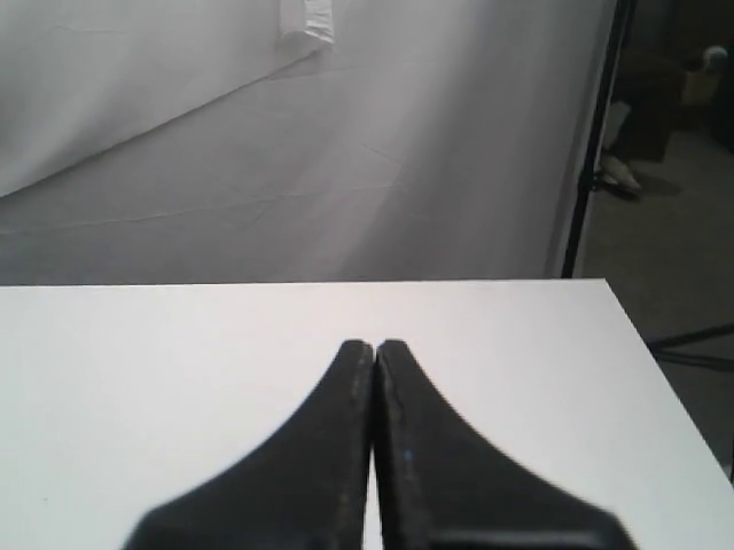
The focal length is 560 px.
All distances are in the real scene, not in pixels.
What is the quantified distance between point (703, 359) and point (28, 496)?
116.9cm

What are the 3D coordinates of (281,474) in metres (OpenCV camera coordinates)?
(-0.010, 0.026, 0.066)

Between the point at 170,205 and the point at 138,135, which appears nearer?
the point at 138,135

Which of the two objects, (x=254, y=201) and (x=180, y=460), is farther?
(x=254, y=201)

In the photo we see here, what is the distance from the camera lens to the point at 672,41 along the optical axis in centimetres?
240.7

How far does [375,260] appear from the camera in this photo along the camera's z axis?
1.172 m

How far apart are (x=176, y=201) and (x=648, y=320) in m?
1.184

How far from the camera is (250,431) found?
1.601 ft

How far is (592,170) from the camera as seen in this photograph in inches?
40.80

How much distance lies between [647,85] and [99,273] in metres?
1.877

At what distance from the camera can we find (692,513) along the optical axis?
405 mm

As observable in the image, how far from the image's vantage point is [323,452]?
2.84 inches

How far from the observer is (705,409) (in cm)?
127.0

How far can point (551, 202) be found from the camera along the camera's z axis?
1129 millimetres

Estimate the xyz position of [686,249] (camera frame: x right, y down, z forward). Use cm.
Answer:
(97.2, -1.1, 173.2)

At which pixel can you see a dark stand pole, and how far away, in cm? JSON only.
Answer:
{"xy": [595, 138], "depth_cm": 103.6}

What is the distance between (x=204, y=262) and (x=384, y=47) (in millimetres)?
561

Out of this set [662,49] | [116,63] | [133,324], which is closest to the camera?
[133,324]
